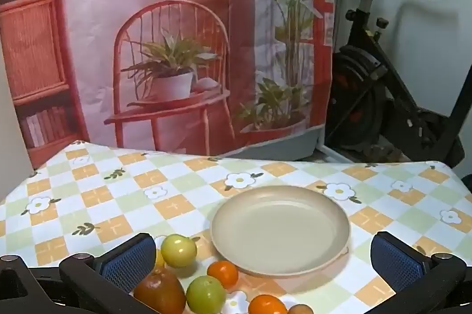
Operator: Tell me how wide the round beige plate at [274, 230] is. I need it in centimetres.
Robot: 19.3
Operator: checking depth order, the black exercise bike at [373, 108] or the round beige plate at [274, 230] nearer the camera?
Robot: round beige plate
